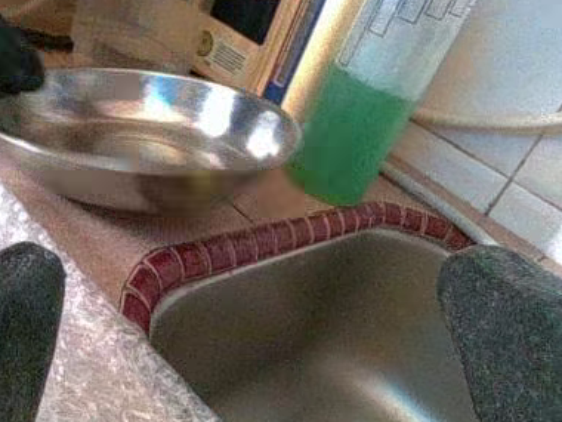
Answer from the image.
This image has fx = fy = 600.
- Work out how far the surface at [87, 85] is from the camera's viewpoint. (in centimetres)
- around 37.5cm
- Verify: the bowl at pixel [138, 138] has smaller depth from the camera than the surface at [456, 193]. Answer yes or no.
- yes
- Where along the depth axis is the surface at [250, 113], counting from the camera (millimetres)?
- around 384mm
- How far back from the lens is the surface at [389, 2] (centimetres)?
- around 37.1cm
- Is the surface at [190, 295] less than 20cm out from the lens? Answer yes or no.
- no
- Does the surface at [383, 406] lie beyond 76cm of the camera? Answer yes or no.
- no
